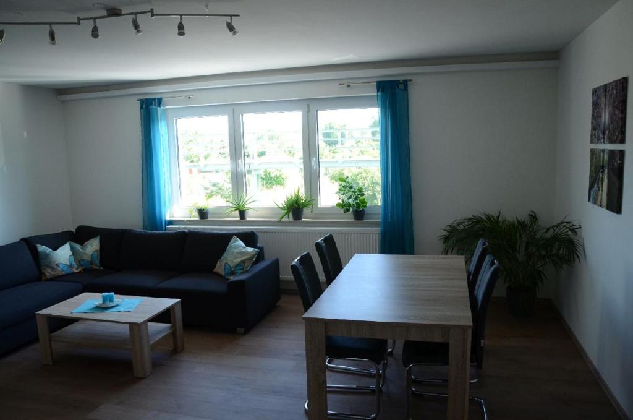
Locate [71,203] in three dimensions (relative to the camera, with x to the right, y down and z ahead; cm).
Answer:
(-339, -9, 627)

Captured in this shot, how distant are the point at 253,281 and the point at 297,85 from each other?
92.7 inches

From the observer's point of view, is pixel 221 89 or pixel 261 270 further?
pixel 221 89

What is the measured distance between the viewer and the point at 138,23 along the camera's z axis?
3.06 m

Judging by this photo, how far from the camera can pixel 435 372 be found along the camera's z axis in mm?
3436

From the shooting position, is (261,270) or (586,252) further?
(261,270)

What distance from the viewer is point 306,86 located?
524 centimetres

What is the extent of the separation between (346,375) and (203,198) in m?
3.26

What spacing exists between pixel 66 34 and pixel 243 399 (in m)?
2.96

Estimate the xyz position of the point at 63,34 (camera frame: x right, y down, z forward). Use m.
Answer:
(-1.88, -1.31, 3.38)

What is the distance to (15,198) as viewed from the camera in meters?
5.37

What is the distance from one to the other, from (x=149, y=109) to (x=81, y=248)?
1.86 m

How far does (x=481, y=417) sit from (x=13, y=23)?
392 cm

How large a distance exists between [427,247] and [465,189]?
0.76 m

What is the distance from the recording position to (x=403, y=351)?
277 centimetres

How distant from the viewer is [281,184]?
5.57 meters

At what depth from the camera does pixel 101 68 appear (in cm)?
467

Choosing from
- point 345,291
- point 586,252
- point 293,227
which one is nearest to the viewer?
point 345,291

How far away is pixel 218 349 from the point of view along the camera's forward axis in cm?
396

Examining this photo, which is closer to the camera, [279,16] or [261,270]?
[279,16]

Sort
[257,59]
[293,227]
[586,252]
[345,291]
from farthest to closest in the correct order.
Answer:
1. [293,227]
2. [257,59]
3. [586,252]
4. [345,291]

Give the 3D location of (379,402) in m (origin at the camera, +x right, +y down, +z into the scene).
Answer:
(0.38, 1.18, 2.78)

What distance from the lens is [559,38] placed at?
13.1 ft
